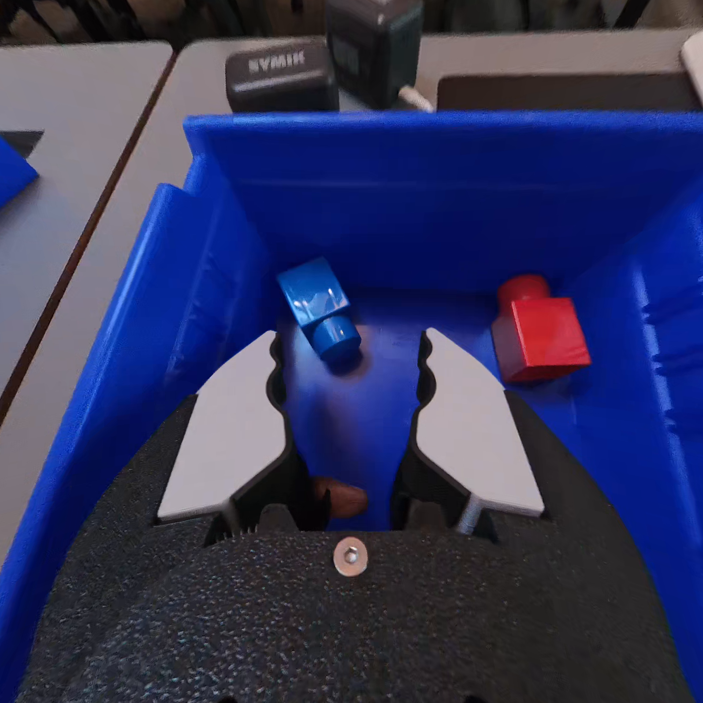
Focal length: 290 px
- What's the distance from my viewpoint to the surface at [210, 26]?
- About 1.589 metres
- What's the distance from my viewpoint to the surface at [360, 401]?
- About 0.178 metres
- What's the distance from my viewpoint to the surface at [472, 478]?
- About 0.066 metres
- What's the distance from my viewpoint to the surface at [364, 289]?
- About 0.202 metres
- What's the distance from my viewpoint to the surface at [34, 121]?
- About 0.294 metres
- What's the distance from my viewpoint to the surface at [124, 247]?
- About 0.231 metres
